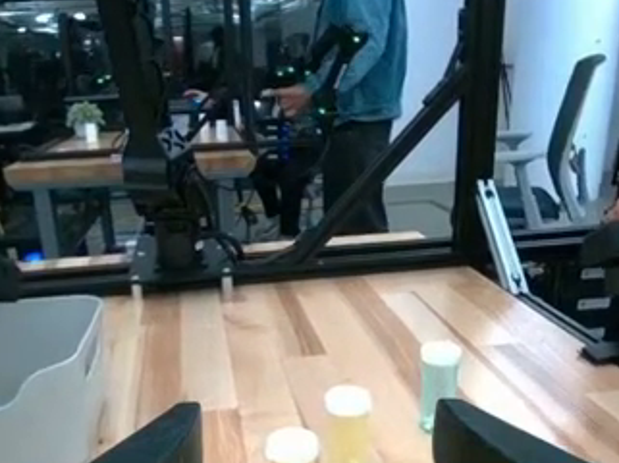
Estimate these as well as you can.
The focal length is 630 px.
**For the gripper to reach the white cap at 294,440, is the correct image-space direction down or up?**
Down

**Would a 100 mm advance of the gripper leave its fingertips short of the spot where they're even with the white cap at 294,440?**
Yep

